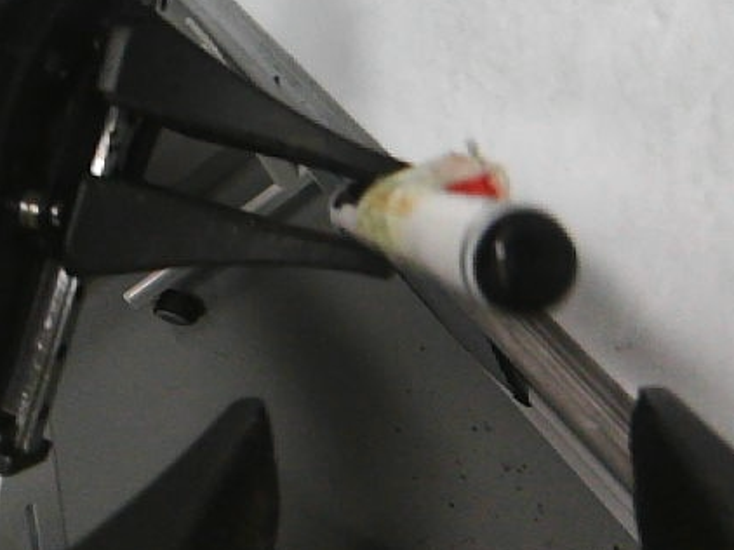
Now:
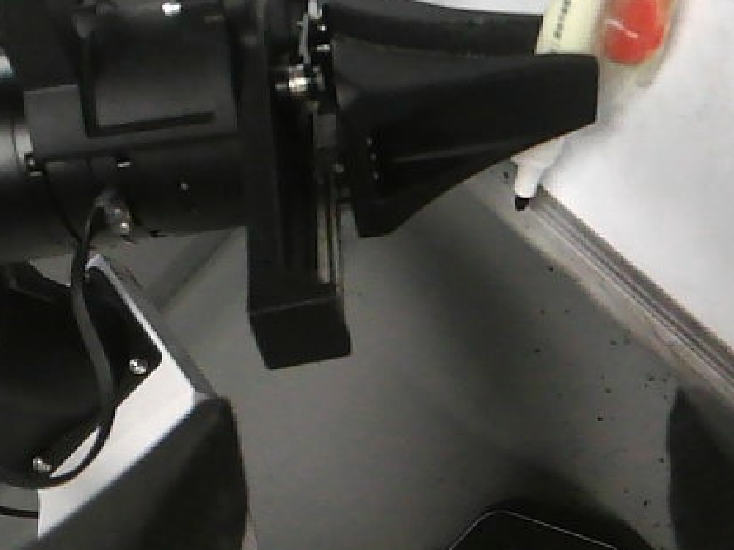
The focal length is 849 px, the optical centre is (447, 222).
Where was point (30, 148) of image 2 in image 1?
moved
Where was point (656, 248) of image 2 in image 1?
hidden
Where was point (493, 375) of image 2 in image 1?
[350, 451]
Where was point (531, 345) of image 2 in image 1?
[393, 424]
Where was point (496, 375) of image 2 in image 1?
[353, 451]
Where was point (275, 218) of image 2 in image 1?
moved
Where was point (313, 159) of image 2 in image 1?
moved
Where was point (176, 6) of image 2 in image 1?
moved
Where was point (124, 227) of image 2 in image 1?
moved
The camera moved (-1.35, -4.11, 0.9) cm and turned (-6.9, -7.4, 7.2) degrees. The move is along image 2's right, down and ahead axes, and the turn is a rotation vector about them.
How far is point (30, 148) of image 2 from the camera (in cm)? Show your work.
Match in image 1: it moved, so can't triangulate
Depth by eye: about 20.8 cm
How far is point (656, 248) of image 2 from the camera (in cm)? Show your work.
Match in image 1: hidden, so can't triangulate
Depth by eye: about 25.3 cm
